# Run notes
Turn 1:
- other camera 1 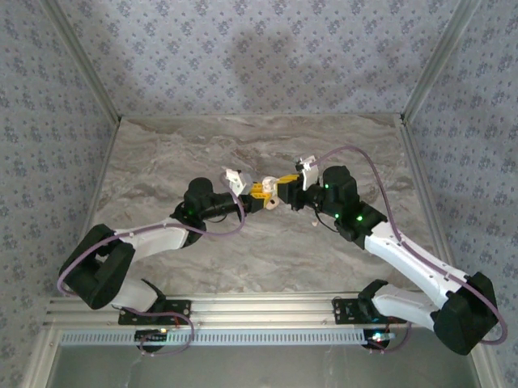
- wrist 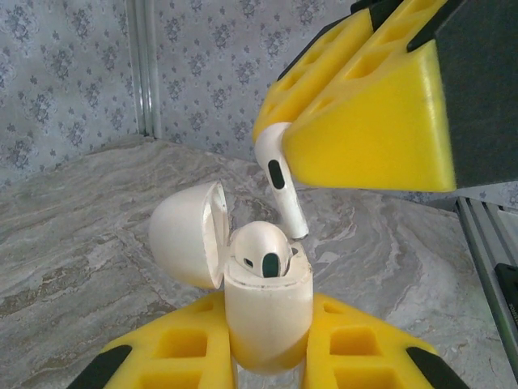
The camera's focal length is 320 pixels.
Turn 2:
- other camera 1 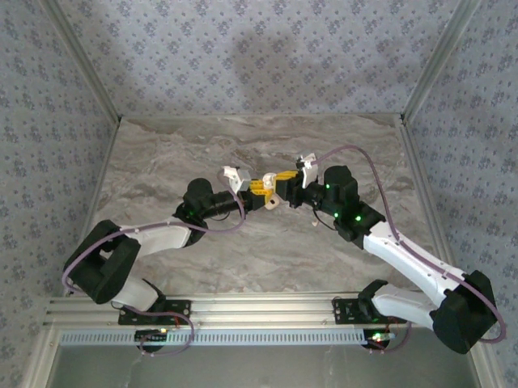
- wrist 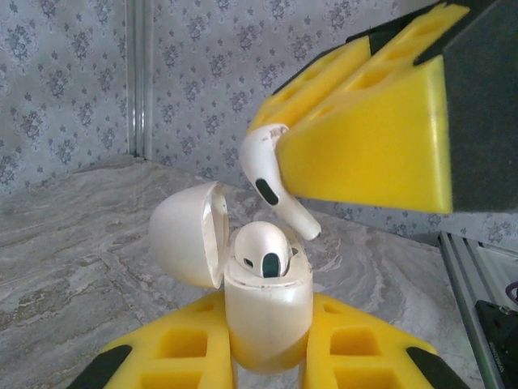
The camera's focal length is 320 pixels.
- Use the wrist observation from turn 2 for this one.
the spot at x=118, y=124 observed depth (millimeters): 739
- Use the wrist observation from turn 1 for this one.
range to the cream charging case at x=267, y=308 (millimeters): 64
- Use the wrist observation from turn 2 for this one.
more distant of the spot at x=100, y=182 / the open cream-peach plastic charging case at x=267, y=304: spot at x=100, y=182
